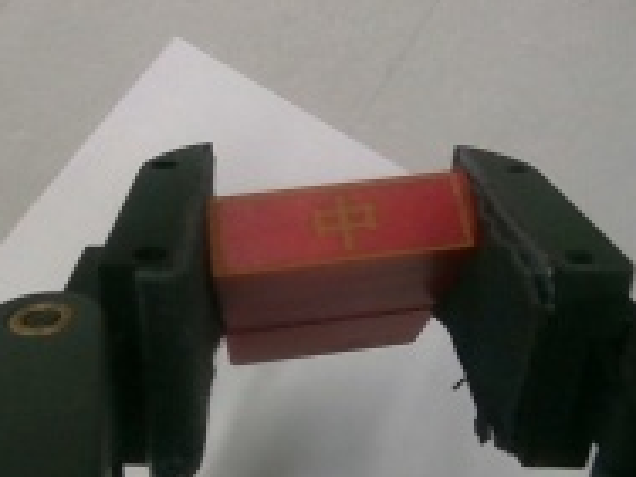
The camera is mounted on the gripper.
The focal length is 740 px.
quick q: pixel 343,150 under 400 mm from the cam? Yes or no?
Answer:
Yes
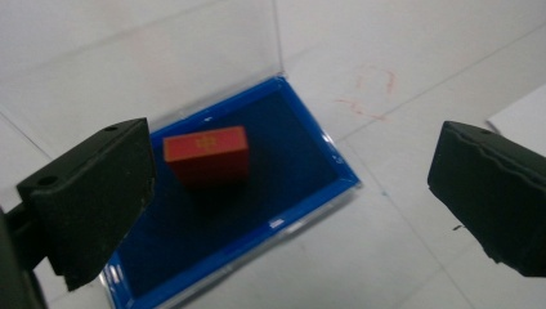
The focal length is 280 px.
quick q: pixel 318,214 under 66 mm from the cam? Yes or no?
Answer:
No
